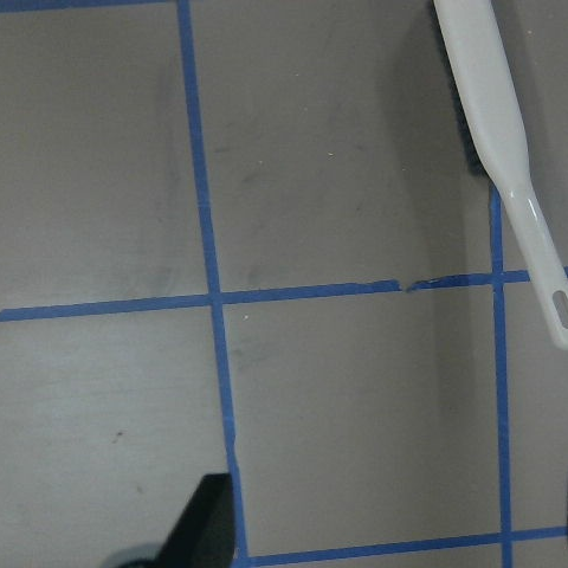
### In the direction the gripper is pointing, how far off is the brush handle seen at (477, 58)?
I'd say 248 mm.

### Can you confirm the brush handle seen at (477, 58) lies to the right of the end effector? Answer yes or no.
yes

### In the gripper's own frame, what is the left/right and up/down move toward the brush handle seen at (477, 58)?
Go 72 mm to the right and 197 mm up.

